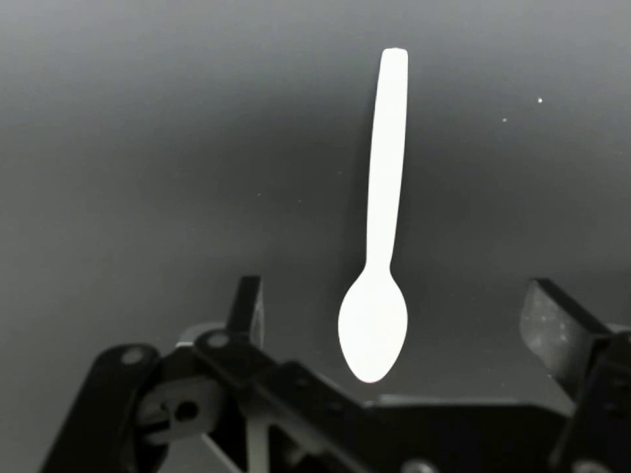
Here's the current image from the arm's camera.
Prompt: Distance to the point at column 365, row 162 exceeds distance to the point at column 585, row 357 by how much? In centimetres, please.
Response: 8.4 cm

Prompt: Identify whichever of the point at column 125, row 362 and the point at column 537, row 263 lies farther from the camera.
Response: the point at column 537, row 263

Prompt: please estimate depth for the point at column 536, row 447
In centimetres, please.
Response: 8.6 cm

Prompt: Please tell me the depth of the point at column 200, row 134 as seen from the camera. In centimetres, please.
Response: 20.7 cm

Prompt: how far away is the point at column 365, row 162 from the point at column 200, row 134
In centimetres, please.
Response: 7.2 cm

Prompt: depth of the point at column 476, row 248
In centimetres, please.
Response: 22.5 cm

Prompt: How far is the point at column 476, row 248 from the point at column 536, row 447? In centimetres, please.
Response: 14.7 cm

